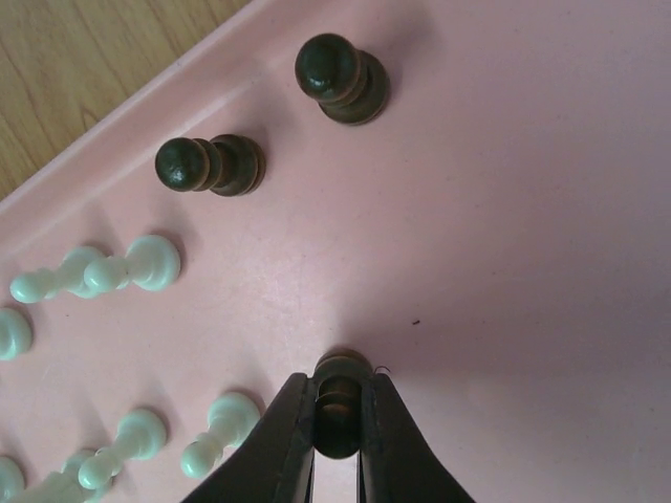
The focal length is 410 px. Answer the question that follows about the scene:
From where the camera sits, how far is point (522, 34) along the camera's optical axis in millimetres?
83

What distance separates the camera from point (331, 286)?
10.5 centimetres

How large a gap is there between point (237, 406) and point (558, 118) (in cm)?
10.7

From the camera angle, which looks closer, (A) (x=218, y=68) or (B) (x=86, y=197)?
(A) (x=218, y=68)

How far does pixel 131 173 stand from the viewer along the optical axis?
115mm

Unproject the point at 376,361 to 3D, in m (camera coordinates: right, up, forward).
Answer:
(0.010, -0.028, 0.105)

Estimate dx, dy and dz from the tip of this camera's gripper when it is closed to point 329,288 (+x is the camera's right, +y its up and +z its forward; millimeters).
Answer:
(-3, 24, 10)

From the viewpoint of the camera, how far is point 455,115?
0.090 metres

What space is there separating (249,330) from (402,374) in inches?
1.70

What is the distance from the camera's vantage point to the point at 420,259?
0.319 ft

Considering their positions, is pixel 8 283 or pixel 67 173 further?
pixel 8 283

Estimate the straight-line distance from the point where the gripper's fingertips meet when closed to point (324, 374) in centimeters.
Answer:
0.7

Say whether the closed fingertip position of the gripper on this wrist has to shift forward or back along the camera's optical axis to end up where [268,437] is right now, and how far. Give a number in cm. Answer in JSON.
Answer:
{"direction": "back", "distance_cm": 3.3}

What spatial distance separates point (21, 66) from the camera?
12.4 centimetres

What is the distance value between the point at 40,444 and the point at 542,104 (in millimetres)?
192

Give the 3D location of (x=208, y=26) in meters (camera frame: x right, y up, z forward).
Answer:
(-0.033, 0.058, 0.105)

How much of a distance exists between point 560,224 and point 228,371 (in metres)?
0.094

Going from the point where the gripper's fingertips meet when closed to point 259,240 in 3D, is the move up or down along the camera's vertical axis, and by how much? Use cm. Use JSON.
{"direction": "up", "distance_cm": 3.7}

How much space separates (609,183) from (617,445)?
5.9 centimetres

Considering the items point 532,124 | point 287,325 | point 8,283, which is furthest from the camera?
point 8,283

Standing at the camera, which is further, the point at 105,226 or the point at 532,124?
the point at 105,226

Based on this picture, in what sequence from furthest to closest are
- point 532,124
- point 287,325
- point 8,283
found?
point 8,283
point 287,325
point 532,124

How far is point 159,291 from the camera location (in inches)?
4.73

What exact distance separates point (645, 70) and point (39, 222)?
0.161 metres

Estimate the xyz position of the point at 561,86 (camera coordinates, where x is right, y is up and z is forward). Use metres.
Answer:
(0.046, 0.034, 0.083)

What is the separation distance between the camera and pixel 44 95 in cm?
12.4

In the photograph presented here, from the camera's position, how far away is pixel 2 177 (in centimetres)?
13.4
